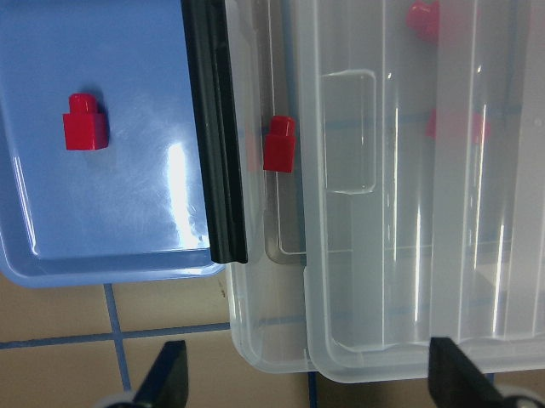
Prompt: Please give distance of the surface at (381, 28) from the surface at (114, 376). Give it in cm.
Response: That's roughly 52.8 cm.

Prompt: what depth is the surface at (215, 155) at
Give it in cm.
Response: 26.4 cm from the camera.

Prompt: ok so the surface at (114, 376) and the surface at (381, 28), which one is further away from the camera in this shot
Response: The surface at (114, 376) is more distant.

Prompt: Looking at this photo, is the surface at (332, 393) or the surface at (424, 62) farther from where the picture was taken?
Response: Farther: the surface at (332, 393)

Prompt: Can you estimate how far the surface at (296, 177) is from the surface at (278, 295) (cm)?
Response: I get 14.8 cm.

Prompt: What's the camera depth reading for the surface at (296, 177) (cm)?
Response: Its depth is about 45.3 cm.

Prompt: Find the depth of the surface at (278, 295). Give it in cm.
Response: Close to 48.4 cm.

